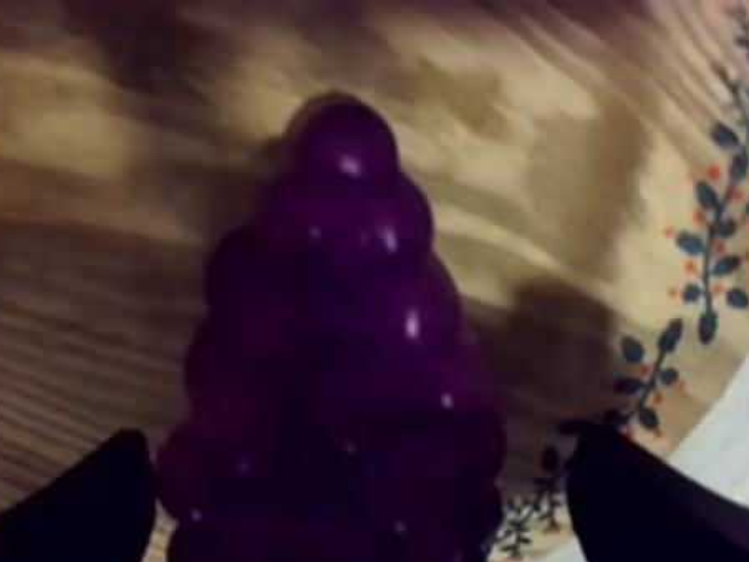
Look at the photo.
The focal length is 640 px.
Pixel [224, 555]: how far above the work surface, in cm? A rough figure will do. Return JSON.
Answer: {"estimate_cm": 5}
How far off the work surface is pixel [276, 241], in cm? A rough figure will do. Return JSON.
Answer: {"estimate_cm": 3}
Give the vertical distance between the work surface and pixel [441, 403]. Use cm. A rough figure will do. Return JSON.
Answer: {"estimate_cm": 5}
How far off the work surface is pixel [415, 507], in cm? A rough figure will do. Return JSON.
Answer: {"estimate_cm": 5}
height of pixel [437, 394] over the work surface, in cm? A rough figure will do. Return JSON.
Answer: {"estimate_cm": 4}
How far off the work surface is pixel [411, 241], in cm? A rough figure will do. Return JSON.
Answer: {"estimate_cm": 3}
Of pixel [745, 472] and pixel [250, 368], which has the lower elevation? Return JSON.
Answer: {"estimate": "pixel [745, 472]"}
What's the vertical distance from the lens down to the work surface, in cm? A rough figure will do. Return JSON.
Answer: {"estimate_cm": 13}
